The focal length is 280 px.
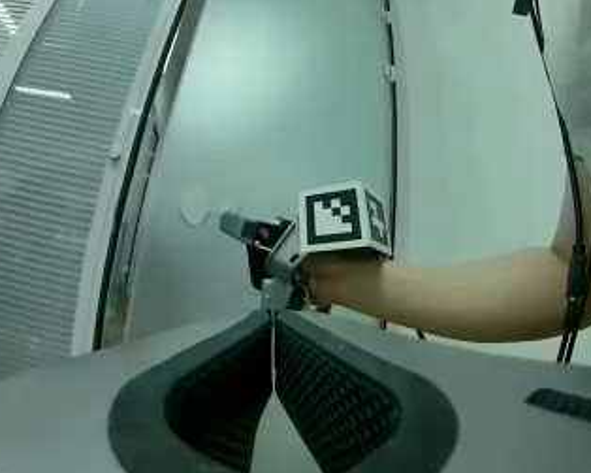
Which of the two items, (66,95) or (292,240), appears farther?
(66,95)

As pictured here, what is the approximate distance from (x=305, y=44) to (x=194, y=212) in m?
0.690

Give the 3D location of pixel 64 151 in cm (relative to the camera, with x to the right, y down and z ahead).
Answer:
(-60.6, -19.8, 58.6)

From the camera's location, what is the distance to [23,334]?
21.84 inches

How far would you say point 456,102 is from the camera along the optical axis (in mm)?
986

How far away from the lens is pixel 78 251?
1.989 ft

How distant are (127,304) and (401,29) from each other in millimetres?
1456

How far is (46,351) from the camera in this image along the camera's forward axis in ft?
1.890

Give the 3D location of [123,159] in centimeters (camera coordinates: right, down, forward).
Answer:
(-44.1, -18.4, 63.1)

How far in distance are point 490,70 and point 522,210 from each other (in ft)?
1.750

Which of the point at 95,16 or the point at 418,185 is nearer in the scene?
the point at 95,16

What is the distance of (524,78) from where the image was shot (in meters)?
0.720

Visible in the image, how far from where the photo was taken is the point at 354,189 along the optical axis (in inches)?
10.46

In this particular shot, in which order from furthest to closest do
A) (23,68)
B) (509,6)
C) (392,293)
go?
(509,6) > (23,68) > (392,293)

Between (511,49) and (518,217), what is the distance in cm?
59.5

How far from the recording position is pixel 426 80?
103.9cm

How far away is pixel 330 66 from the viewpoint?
2.892 feet

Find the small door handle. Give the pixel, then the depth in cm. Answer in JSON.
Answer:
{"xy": [234, 228], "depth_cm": 32.7}
